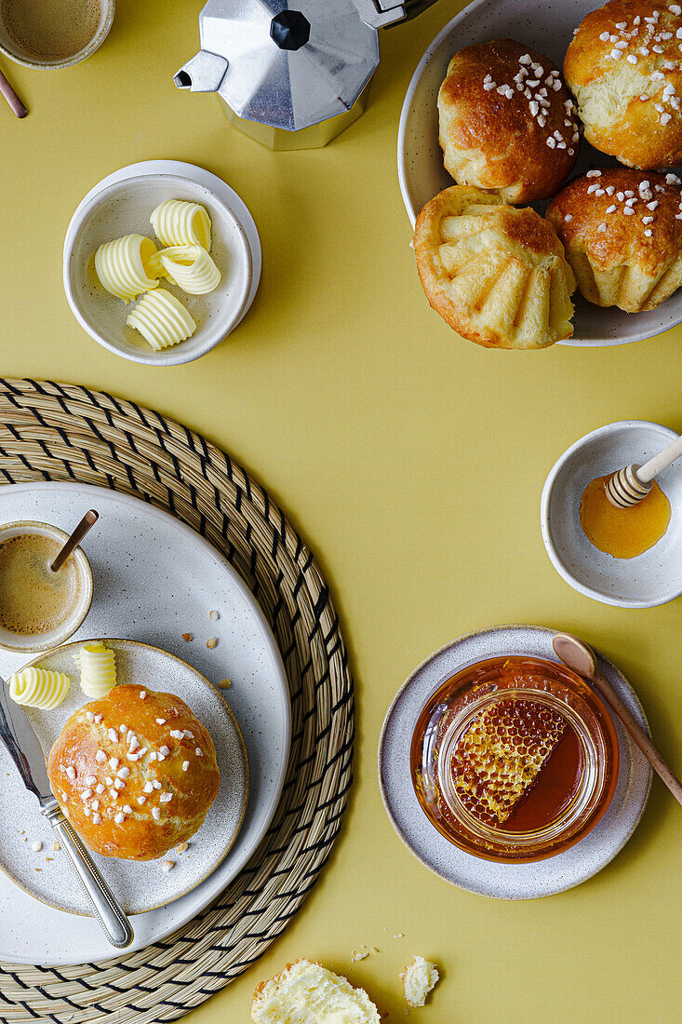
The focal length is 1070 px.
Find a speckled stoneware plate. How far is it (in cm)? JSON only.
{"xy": [464, 861], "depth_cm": 62.8}
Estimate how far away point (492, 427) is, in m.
0.632
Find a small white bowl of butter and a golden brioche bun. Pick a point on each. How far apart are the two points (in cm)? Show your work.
Small white bowl of butter: at (133, 216), depth ≈ 59.5 cm
Golden brioche bun: at (133, 774), depth ≈ 56.6 cm
Offset across the image ≈ 30.1 cm
Depth offset = 59.5 − 56.6 = 2.9 cm
Total distance = √(offset across the image² + depth offset²) = √(30.1² + 2.9²) = 30.2 cm
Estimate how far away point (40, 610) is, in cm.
59.9
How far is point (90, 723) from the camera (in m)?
0.573
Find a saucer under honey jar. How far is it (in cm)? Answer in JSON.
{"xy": [560, 810], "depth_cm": 59.9}
